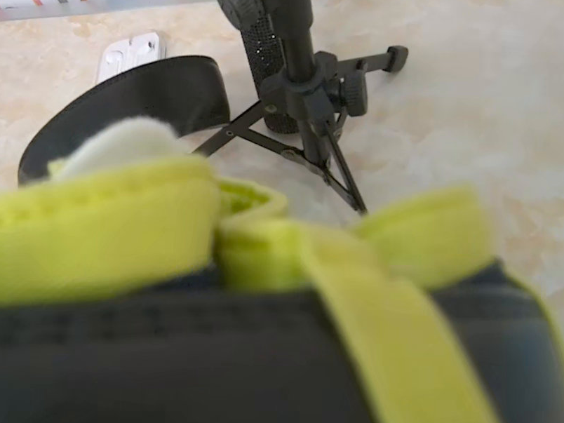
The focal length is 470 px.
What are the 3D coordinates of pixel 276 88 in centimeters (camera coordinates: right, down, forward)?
(-0.5, -6.1, 24.9)

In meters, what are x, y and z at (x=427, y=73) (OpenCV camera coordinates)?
(0.091, -0.088, 0.347)

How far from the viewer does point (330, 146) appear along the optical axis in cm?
25.6

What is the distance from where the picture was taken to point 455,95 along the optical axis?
13.18 inches

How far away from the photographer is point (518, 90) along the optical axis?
330mm

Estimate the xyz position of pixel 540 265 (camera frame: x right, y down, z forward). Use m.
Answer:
(0.122, 0.023, 0.284)

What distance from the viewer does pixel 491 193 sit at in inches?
11.96

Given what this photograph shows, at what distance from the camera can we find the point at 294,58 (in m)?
0.225

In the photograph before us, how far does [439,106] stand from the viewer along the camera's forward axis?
33.3 centimetres

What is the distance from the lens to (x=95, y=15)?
438 mm

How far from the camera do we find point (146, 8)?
0.430 metres

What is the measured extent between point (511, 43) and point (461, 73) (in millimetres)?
34

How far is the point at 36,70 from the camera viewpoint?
1.387 ft
